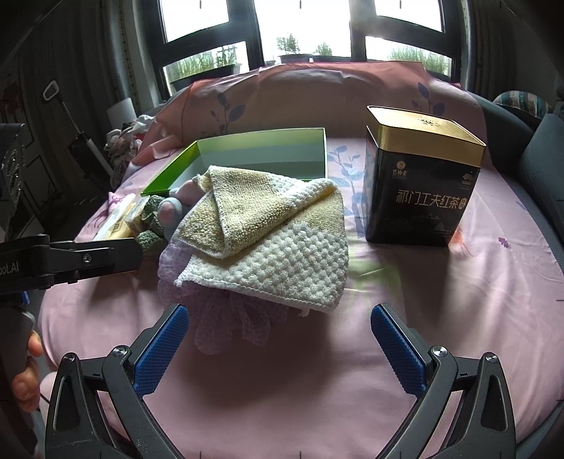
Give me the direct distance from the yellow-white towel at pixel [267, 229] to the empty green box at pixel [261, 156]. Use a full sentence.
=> The 3D distance between the yellow-white towel at pixel [267, 229] and the empty green box at pixel [261, 156] comes to 314 millimeters.
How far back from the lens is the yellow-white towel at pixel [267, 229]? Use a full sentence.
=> The distance from the camera to the yellow-white towel at pixel [267, 229] is 158 millimeters.
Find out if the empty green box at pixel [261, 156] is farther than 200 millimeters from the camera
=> yes
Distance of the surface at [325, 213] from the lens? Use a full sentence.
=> Along the camera's viewing axis, the surface at [325, 213] is 178 millimeters out.
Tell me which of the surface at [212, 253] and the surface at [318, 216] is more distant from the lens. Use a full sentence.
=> Of the pair the surface at [212, 253] and the surface at [318, 216], the one farther out is the surface at [318, 216].
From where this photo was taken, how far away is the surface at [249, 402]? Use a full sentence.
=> Measured from the camera, the surface at [249, 402] is 142 millimeters away.
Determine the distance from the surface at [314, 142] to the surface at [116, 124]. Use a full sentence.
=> The direct distance between the surface at [314, 142] and the surface at [116, 124] works out to 1171 millimeters.
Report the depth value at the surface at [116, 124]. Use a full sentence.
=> The depth of the surface at [116, 124] is 824 millimeters.
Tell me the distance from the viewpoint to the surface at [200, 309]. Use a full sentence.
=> The surface at [200, 309] has a depth from the camera of 160 millimeters.
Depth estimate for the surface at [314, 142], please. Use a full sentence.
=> The surface at [314, 142] sits 384 millimeters from the camera.
